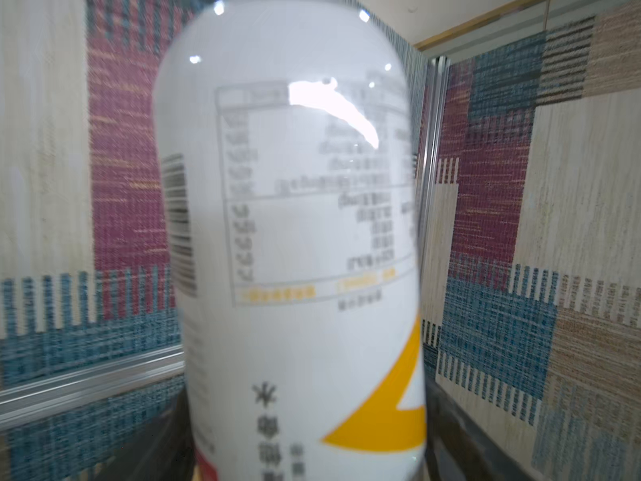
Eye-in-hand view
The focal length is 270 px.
(1) What is the distance between the camera and the spot at pixel column 546, row 58?
Solution: 527 millimeters
(2) What's the front-to-back distance from the spot at pixel column 48, row 372 to the spot at pixel column 515, row 236, relative to the camera?
Solution: 281 millimeters
(3) Need to know how much deeper the spot at pixel column 130, row 380 is than the spot at pixel column 26, row 176.
Solution: 73 millimeters
(4) Compute the norm of the vector from the spot at pixel column 573, row 169 to the spot at pixel column 147, row 58.
Solution: 700 millimeters
(5) What's farther from the viewpoint: the spot at pixel column 573, row 169 or the spot at pixel column 147, row 58?
Solution: the spot at pixel column 573, row 169
(6) Please compute the straight-line distance between the spot at pixel column 48, row 372 and the spot at pixel column 130, row 380.
Solution: 86 millimeters
